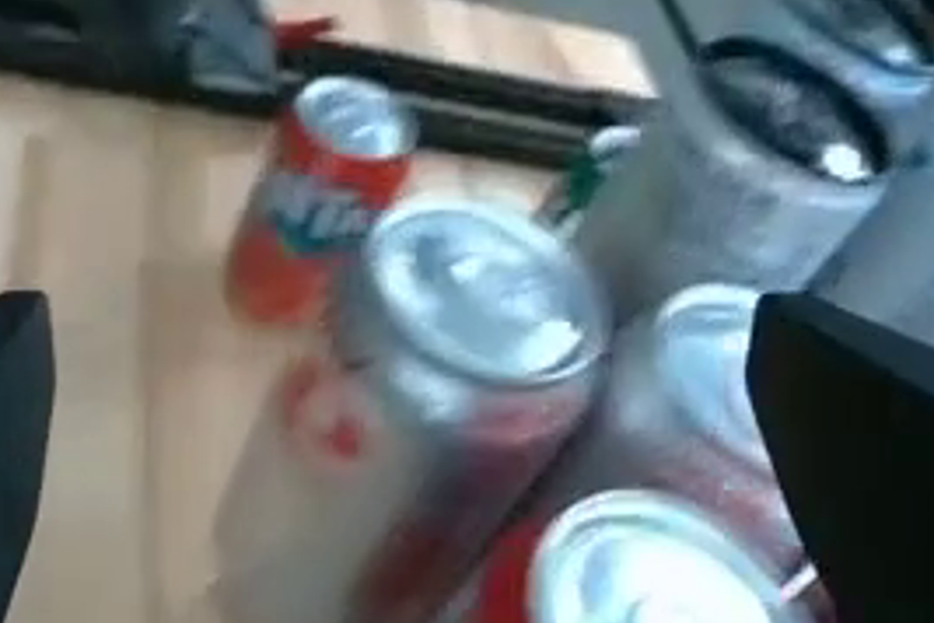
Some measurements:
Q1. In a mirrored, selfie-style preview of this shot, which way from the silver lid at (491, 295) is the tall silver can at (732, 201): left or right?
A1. left

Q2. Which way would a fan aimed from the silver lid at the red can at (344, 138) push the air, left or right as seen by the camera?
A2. left

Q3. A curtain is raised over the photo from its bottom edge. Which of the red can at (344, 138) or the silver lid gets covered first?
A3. the silver lid

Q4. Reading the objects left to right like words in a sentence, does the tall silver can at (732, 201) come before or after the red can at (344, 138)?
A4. after

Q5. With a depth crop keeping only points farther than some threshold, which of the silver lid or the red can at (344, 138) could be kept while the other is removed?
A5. the red can

